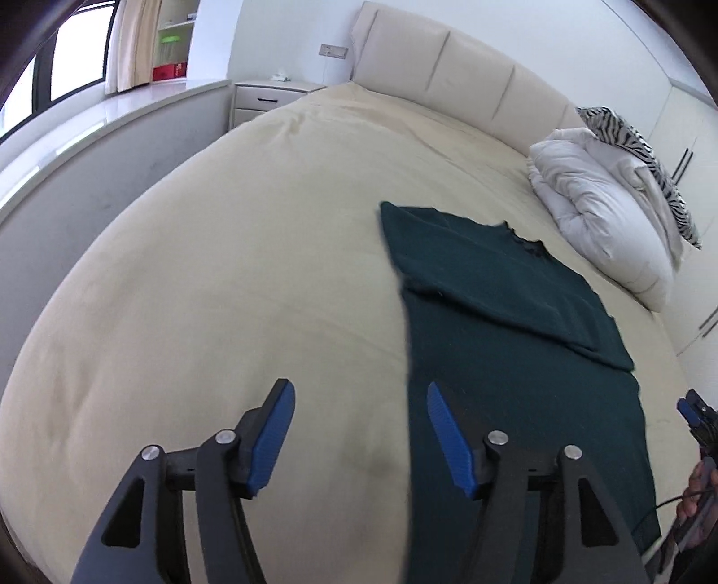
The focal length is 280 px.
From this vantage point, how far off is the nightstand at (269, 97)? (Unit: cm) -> It's 116.1 cm away.
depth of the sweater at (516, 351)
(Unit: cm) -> It's 24.5 cm away.
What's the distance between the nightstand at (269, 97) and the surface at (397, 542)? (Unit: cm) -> It's about 178.9 cm.
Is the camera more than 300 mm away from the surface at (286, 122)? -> Yes.
